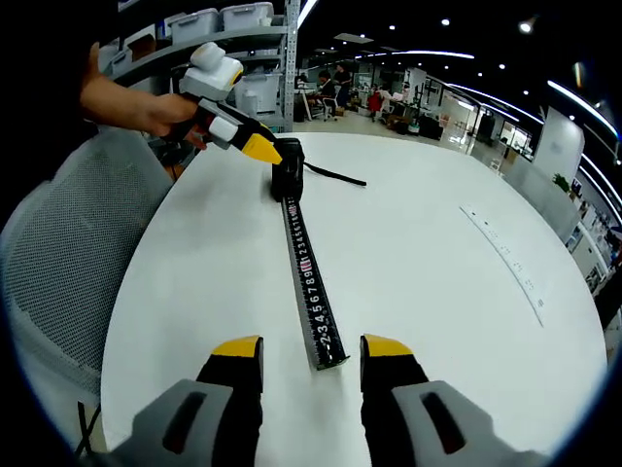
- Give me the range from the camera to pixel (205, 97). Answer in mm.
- 187 mm
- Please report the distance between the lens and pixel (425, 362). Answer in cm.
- 14.8 cm
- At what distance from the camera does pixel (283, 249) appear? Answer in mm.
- 240 mm
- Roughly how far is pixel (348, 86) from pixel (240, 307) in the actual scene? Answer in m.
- 5.844 m
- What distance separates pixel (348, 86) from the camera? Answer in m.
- 4.235 m
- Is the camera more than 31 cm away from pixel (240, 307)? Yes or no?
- no
